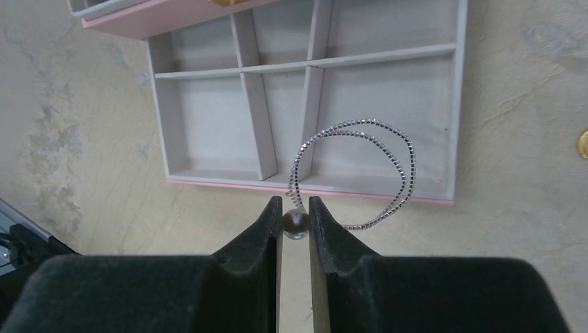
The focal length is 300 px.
Q: Tell me which of the surface at (568, 100) and the surface at (199, 113) sits nearer to the lens.
A: The surface at (568, 100).
Q: farther from camera: the surface at (275, 221) than the surface at (140, 157)?
A: No.
Q: Between the surface at (159, 82) and the surface at (154, 197), what's closest to the camera?
A: The surface at (159, 82).
Q: Say whether the surface at (177, 86) is located less than 50 cm from the camera that shot this.
A: Yes.
Q: Based on this photo, what's the distance between the surface at (275, 221) and the surface at (177, 86)?
A: 19.5 cm.
